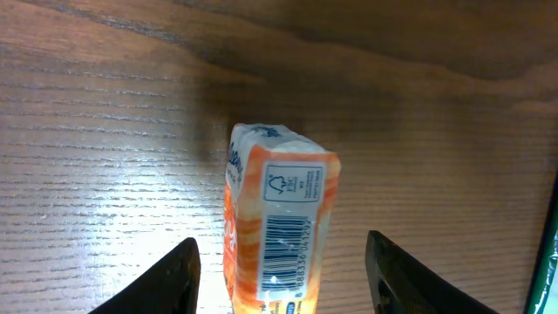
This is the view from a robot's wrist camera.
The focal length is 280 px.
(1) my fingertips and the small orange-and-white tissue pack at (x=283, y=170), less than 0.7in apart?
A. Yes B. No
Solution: B. No
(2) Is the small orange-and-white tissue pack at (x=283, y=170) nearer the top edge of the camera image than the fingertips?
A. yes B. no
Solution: A. yes
